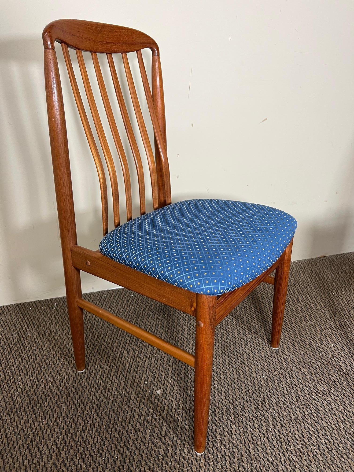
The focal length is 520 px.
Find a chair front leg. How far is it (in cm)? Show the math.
Pixel: (202, 367)
Edge pixels: (199, 452), (207, 295)
Apparent span = √((207 - 199)² + (452 - 295)²) = 157 px
Actual span ≈ 36.8 cm
Depth = focal length × actual span / apparent span = 520 × 36.8 / 157 = 121.9 cm
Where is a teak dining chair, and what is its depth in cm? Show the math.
Pixel: (168, 234)
Edge pixels: (63, 19), (204, 445)
Apparent span = √((204 - 63)² + (445 - 19)²) = 449 px
Actual span ≈ 115.2 cm
Depth = focal length × actual span / apparent span = 520 × 115.2 / 449 = 133.4 cm
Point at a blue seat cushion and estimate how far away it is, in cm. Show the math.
Pixel: (203, 243)
Edge pixels: (99, 248), (292, 237)
Apparent span = √((292 - 99)² + (248 - 237)²) = 193 px
Actual span ≈ 47.2 cm
Depth = focal length × actual span / apparent span = 520 × 47.2 / 193 = 127.2 cm
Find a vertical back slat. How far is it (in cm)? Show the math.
Pixel: (90, 137)
Edge pixels: (64, 44), (106, 232)
Apparent span = √((106 - 64)² + (232 - 44)²) = 193 px
Actual span ≈ 51.6 cm
Depth = focal length × actual span / apparent span = 520 × 51.6 / 193 = 139.0 cm
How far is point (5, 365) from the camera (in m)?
1.617
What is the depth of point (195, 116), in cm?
185.7
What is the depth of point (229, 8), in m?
1.738
